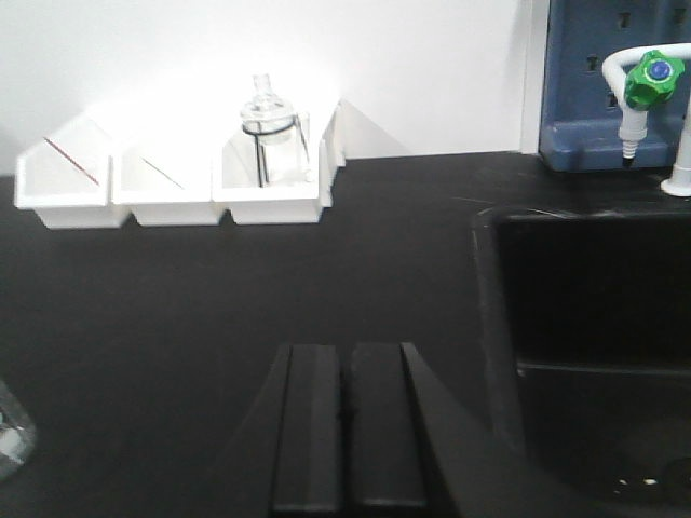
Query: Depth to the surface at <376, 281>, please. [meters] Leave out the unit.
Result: 0.645
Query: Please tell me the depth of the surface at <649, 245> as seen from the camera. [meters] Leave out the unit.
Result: 0.697
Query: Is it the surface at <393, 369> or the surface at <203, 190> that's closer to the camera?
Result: surface at <393, 369>
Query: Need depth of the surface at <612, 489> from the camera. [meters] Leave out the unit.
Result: 0.621
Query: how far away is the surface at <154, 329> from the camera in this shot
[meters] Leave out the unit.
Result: 0.623
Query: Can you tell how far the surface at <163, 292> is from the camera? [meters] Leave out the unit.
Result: 0.680
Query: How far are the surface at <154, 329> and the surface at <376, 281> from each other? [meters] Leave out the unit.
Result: 0.266
